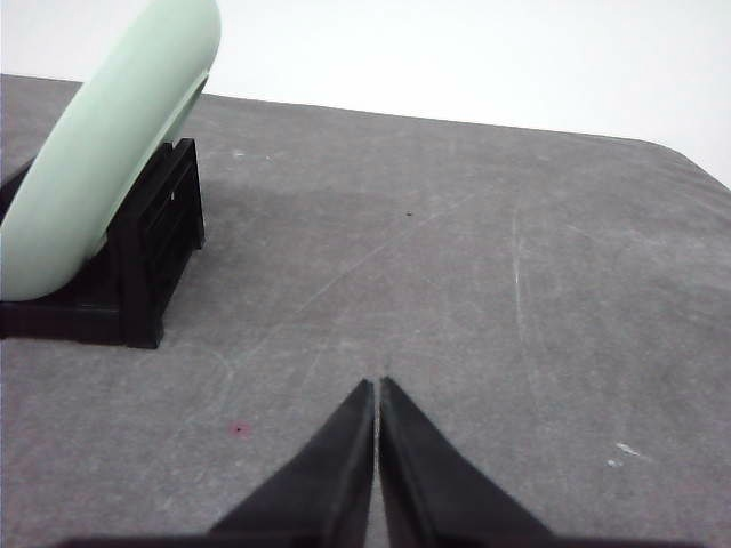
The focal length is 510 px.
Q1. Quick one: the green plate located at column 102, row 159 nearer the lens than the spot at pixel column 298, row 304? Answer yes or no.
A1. Yes

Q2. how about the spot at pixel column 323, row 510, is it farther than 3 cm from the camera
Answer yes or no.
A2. Yes

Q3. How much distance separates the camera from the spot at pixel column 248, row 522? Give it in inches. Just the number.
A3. 2.7

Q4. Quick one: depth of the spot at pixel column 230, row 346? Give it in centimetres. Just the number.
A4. 29.4

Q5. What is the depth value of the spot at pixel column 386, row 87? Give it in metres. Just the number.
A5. 0.662

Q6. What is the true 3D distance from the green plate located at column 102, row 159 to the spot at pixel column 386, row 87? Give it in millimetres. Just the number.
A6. 511

